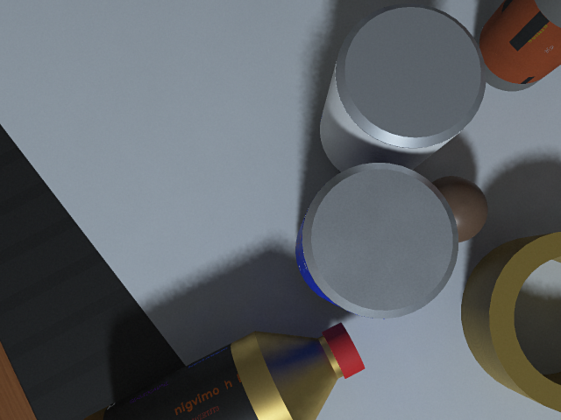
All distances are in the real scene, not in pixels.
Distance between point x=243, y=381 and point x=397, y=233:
4.6 inches
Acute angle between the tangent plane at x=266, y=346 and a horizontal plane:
60 deg
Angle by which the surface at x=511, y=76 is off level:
90 deg
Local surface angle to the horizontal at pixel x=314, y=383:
36 deg
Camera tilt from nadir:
7 deg
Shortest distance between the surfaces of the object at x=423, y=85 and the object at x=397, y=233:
0.3 inches
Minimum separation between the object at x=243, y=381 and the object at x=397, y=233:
0.4 inches
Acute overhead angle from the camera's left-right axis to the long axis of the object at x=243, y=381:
27 deg
